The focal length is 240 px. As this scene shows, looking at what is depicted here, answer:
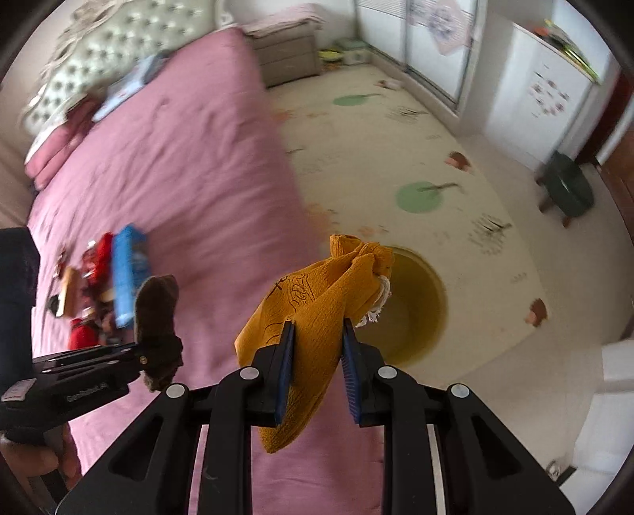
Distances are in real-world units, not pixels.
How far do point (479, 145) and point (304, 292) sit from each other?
1.337 m

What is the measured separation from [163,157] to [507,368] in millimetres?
1206

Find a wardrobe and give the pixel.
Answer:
(432, 44)

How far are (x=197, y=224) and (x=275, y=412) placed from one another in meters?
0.348

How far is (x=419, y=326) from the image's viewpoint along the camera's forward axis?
2.051ft

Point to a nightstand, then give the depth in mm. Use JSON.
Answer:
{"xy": [285, 60], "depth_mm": 1132}

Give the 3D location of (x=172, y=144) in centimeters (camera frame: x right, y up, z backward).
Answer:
(-33.3, 28.3, -44.1)

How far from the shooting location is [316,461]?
0.204 metres

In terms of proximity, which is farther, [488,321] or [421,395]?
[488,321]

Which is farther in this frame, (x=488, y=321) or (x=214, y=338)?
(x=488, y=321)

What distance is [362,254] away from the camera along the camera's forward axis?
14.7 centimetres

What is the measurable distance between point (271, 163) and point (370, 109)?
1040mm

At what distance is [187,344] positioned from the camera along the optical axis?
27.7 cm

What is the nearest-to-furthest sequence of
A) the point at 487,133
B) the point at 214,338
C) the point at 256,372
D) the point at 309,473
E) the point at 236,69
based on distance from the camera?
the point at 256,372, the point at 309,473, the point at 214,338, the point at 236,69, the point at 487,133

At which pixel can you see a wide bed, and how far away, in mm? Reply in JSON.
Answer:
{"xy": [190, 166], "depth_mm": 398}

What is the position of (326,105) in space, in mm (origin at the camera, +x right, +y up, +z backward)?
(61, 898, -1151)

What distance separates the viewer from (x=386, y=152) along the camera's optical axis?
3.193ft

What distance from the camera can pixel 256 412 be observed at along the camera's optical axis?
2.41 inches

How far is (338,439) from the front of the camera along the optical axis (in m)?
0.224

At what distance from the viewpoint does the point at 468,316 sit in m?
0.702
